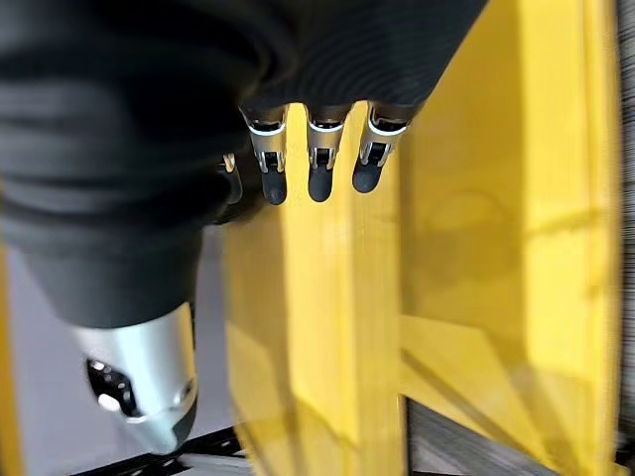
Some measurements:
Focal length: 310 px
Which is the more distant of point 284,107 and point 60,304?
point 284,107
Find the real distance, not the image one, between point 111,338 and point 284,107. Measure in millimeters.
approx. 104mm
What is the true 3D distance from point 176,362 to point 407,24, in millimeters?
approx. 89mm
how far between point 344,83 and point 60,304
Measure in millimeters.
approx. 78mm
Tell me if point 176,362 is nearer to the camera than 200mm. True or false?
true
